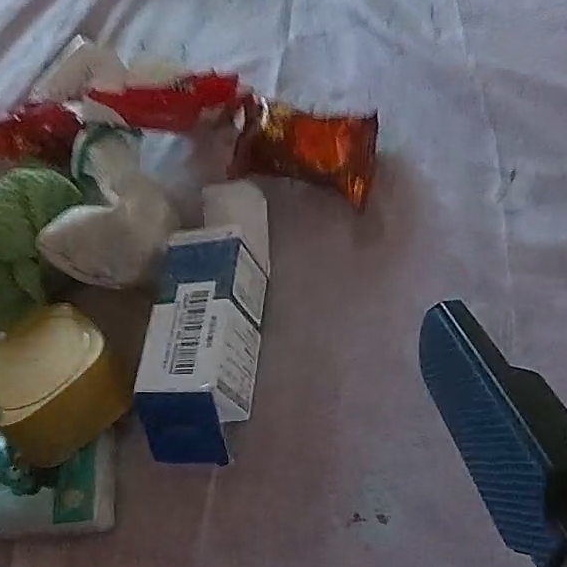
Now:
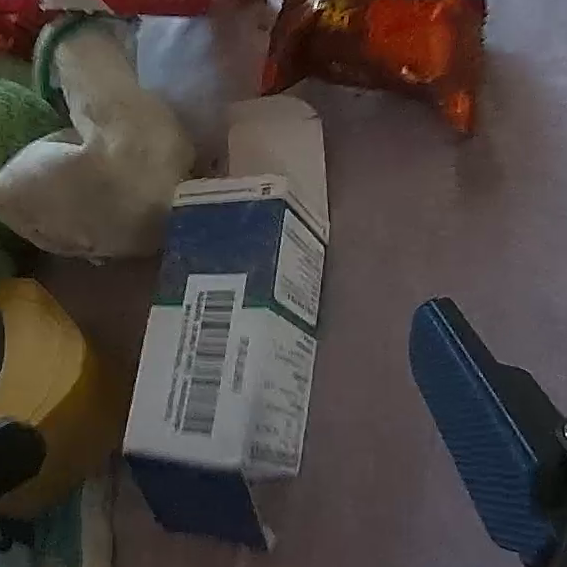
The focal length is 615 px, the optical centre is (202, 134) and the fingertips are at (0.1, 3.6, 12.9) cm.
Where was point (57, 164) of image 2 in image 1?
[92, 219]
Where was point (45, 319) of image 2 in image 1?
[78, 320]
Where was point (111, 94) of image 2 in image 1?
[127, 178]
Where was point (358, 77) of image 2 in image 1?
[290, 170]
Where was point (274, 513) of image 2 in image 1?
[234, 443]
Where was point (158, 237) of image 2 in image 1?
[156, 269]
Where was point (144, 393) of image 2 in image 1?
[149, 356]
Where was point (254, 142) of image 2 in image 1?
[221, 211]
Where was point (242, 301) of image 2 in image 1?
[213, 295]
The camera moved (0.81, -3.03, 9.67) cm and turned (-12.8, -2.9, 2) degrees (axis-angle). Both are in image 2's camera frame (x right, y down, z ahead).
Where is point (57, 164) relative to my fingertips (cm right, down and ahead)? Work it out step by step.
In image 1: (92, 219)
Lens distortion: small
With the camera's turn undone = (92, 219) rotated by (12.8, 2.9, -2) degrees = (125, 84)
Disparity in y = 84 - 164 = -80 px
Pixels from centre = 84 - 134 = -50 px
Depth = (focal length × move down - pixels from centre × move ahead) / disparity = (615 × (-3.03) - (-50) × 9.67) / (-80) = (-1863.45 - (-483.5)) / (-80) = -1379.95 / (-80) = 17.2 cm
Right of the camera = (x - centre x) × depth / focal length = (57 - 202) × 17.2 / 615 = -4.1 cm
Down from the camera = (y - centre y) × depth / focal length = (164 - 134) × 17.2 / 615 = 0.8 cm
Offset = (right, down, depth) - fingertips = (-4.1, 0.8, 17.2) - (0.1, 3.6, 12.9) = (-4.2, -2.8, 4.3) cm
Would closing now pinch that exact spot? no
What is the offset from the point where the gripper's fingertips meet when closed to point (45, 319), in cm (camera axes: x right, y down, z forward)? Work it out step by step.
In image 1: (78, 320)
Lens distortion: significant, but it mostly cancels in the depth
With the camera's turn undone = (78, 320) rotated by (12.8, 2.9, -2) degrees = (118, 180)
Disparity in y = 180 - 319 = -139 px
Pixels from centre = 180 - 134 = 46 px
Depth = (focal length × move down - pixels from centre × move ahead) / disparity = (615 × (-3.03) - 46 × 9.67) / (-139) = (-1863.45 - 444.82) / (-139) = -2308.27 / (-139) = 16.6 cm
Right of the camera ≈ -4.4 cm
Down from the camera ≈ 5.3 cm
Offset = (right, down, depth) - fingertips = (-4.4, 5.3, 16.6) - (0.1, 3.6, 12.9) = (-4.5, 1.7, 3.7) cm
Would closing now pinch that exact spot? no
